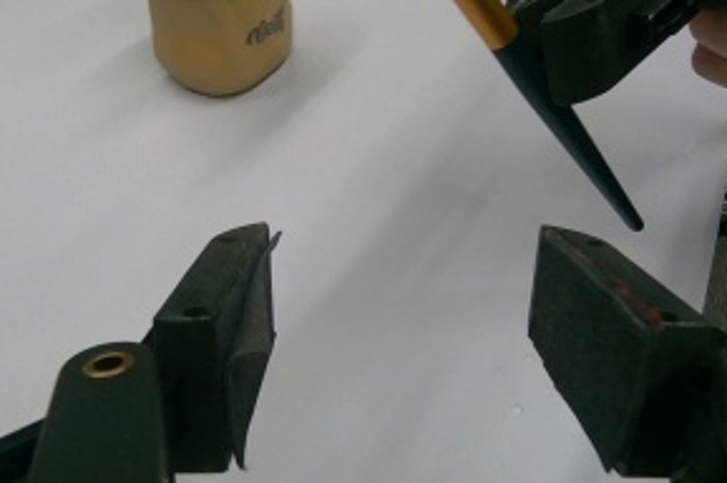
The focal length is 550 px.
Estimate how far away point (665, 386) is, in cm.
6.6
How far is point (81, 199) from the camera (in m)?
0.273
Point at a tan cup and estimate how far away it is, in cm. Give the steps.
Location: (217, 8)
Edge pixels: (152, 17), (290, 17)
Apparent span = 290 - 152 = 138 px
Physical span: about 7.7 cm
Distance = focal length * physical span / apparent span = 550 * 7.7 / 138 = 30.7 cm
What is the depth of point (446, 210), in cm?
27.0
